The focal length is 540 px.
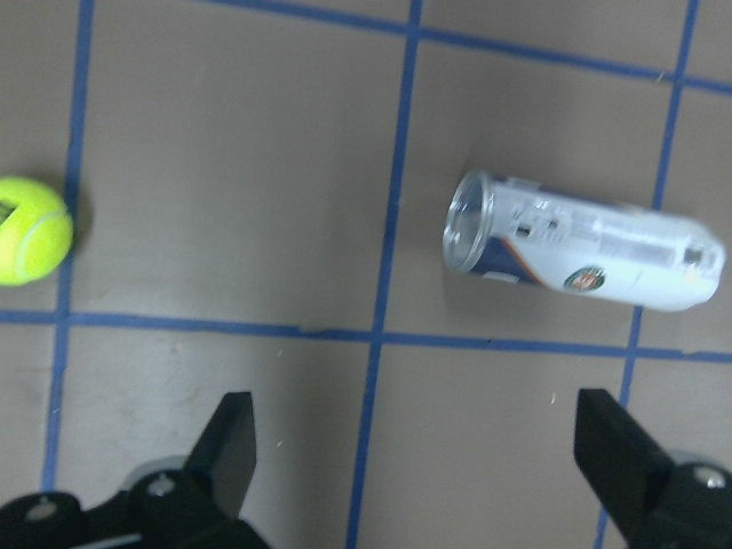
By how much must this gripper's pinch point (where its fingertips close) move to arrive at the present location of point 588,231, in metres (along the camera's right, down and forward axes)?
(0.142, -0.068, 0.227)

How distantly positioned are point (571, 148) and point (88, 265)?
397mm

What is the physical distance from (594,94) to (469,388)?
0.272 m

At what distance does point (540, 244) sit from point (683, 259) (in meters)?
0.119

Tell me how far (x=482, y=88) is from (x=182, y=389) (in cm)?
33.9

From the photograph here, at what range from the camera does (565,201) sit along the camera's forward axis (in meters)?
0.392

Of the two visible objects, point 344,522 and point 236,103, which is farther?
point 344,522

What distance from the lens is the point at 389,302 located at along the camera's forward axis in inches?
17.40

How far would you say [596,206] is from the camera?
1.315 feet

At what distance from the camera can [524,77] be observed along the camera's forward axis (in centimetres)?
44.0

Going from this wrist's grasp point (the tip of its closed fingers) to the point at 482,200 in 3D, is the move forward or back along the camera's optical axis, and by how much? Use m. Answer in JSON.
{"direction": "forward", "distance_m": 0.227}

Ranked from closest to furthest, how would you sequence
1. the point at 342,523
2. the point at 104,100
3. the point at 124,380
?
the point at 104,100 → the point at 124,380 → the point at 342,523

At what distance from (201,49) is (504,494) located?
44.7 cm

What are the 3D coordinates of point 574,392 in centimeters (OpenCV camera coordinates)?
(18.0, 10.9, 48.4)

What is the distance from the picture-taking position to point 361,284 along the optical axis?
0.436 metres

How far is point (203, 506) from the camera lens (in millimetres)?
94

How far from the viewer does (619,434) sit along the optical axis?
0.118m

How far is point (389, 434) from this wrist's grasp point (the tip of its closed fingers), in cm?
31.1

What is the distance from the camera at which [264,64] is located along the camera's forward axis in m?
0.401

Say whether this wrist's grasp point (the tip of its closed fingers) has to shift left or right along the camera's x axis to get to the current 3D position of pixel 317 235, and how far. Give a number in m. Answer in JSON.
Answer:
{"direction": "left", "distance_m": 0.057}

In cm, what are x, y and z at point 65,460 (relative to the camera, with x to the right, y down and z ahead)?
(-23.6, 14.4, 40.7)

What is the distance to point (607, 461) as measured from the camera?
0.123 metres

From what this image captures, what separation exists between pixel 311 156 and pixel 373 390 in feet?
0.649

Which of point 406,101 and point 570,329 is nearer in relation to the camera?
point 406,101

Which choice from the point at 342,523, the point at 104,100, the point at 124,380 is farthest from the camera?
the point at 342,523

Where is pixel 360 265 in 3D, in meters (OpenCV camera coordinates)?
(-0.012, -0.005, 0.434)
